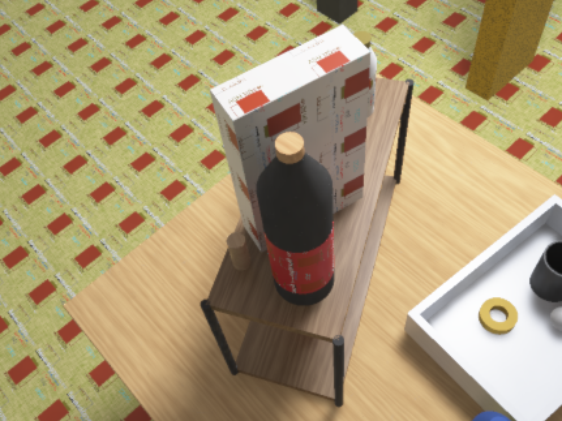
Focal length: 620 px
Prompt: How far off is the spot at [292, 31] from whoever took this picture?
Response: From where the picture was taken, the spot at [292, 31] is about 8.8 feet away.

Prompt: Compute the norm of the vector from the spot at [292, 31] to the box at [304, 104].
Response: The distance separating the spot at [292, 31] and the box at [304, 104] is roughly 6.7 feet.

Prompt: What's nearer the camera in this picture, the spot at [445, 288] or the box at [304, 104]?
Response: Of the spot at [445, 288] and the box at [304, 104], nearest the camera position is the box at [304, 104].

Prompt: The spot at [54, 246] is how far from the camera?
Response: The spot at [54, 246] sits 7.1 feet from the camera.

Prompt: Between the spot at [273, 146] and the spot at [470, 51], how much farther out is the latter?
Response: Relative to the camera, the spot at [470, 51] is deeper than the spot at [273, 146] by 5.8 feet.

